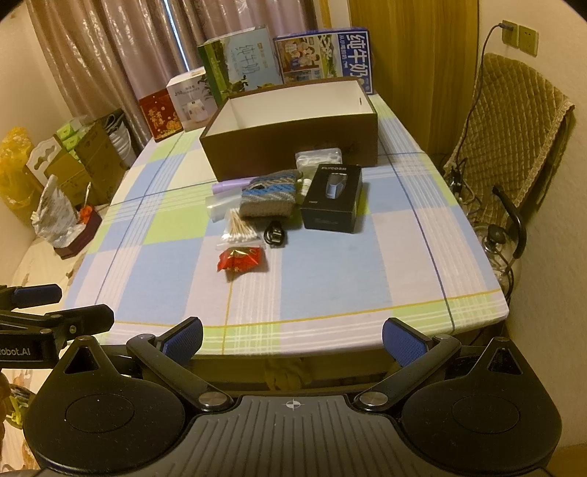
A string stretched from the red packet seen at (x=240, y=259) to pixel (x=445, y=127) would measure 1036 mm.
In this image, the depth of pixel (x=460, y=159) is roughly 893 mm.
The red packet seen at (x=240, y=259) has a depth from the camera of 402 mm.
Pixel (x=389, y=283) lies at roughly 355 mm from the camera.
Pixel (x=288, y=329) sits 343 mm from the camera.
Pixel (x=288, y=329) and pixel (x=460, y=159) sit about 990 mm from each other.
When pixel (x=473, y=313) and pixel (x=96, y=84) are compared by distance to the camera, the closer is pixel (x=473, y=313).
